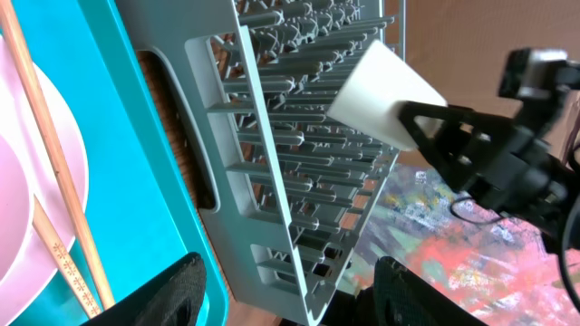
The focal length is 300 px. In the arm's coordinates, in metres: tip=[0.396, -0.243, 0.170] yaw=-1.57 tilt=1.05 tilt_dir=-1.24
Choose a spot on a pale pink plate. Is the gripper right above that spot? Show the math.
Pale pink plate: pixel (33, 272)
Spot straight below the gripper: (74, 197)
Gap right in the picture ~ -0.020 m
Gap up in the picture ~ -0.041 m
Picture right, in the arm's axes = (cos(yaw), sin(yaw)) = (cos(-1.57), sin(-1.57)) = (0.001, -1.000)
Picture up, in the arm's axes = (-sin(yaw), cos(yaw)) = (1.000, 0.001)
Move = gap right * picture right + gap up * picture up = -0.020 * (0.001, -1.000) + (-0.041) * (1.000, 0.001) = (-0.041, 0.020) m
New position = tip + move = (0.396, -0.243) + (-0.041, 0.020) = (0.355, -0.223) m
Distance to move = sqrt((-0.041)**2 + 0.020**2) = 0.046 m
Lined up (within 0.02 m)? 0.046 >= 0.02, so no
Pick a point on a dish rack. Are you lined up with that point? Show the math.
Dish rack: pixel (278, 176)
Spot straight below the gripper: (74, 197)
Gap right in the picture ~ 0.113 m
Gap up in the picture ~ 0.000 m
Picture right, in the arm's axes = (cos(yaw), sin(yaw)) = (cos(-1.57), sin(-1.57)) = (0.001, -1.000)
Picture up, in the arm's axes = (-sin(yaw), cos(yaw)) = (1.000, 0.001)
Move = gap right * picture right + gap up * picture up = 0.113 * (0.001, -1.000) + 0.000 * (1.000, 0.001) = (0.000, -0.113) m
New position = tip + move = (0.396, -0.243) + (0.000, -0.113) = (0.396, -0.356) m
Distance to move = sqrt(0.000**2 + (-0.113)**2) = 0.113 m
Lined up (within 0.02 m)? 0.113 >= 0.02, so no
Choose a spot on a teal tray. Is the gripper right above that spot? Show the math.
Teal tray: pixel (141, 216)
Spot straight below the gripper: (74, 197)
Gap right in the picture ~ 0.058 m
Gap up in the picture ~ -0.036 m
Picture right, in the arm's axes = (cos(yaw), sin(yaw)) = (cos(-1.57), sin(-1.57)) = (0.001, -1.000)
Picture up, in the arm's axes = (-sin(yaw), cos(yaw)) = (1.000, 0.001)
Move = gap right * picture right + gap up * picture up = 0.058 * (0.001, -1.000) + (-0.036) * (1.000, 0.001) = (-0.036, -0.058) m
New position = tip + move = (0.396, -0.243) + (-0.036, -0.058) = (0.360, -0.301) m
Distance to move = sqrt((-0.036)**2 + (-0.058)**2) = 0.068 m
Lined up (within 0.02 m)? 0.068 >= 0.02, so no
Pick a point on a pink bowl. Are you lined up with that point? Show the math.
Pink bowl: pixel (14, 189)
Spot straight below the gripper: (74, 197)
Gap right in the picture ~ -0.028 m
Gap up in the picture ~ 0.012 m
Picture right, in the arm's axes = (cos(yaw), sin(yaw)) = (cos(-1.57), sin(-1.57)) = (0.001, -1.000)
Picture up, in the arm's axes = (-sin(yaw), cos(yaw)) = (1.000, 0.001)
Move = gap right * picture right + gap up * picture up = -0.028 * (0.001, -1.000) + 0.012 * (1.000, 0.001) = (0.012, 0.028) m
New position = tip + move = (0.396, -0.243) + (0.012, 0.028) = (0.408, -0.215) m
Distance to move = sqrt(0.012**2 + 0.028**2) = 0.030 m
Lined up (within 0.02 m)? 0.030 >= 0.02, so no
